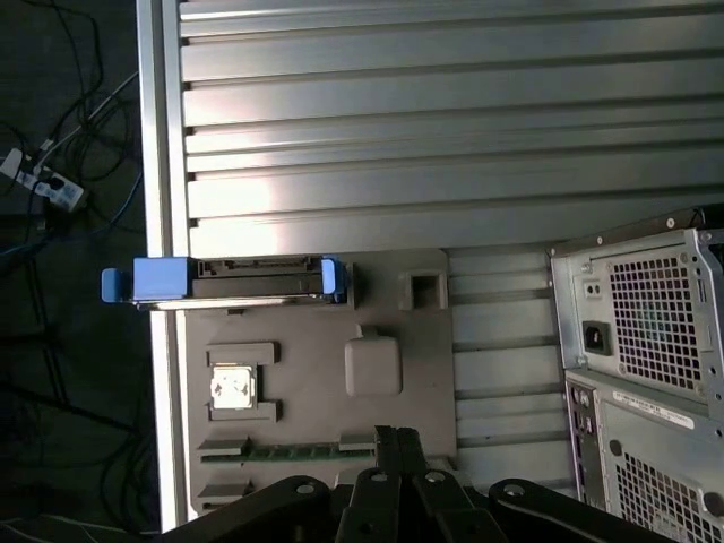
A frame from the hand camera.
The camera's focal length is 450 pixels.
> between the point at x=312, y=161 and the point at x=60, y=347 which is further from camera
The point at x=60, y=347
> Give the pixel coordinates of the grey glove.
No grey glove visible
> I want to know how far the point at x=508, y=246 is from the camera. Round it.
38 centimetres
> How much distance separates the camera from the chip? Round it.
35 centimetres
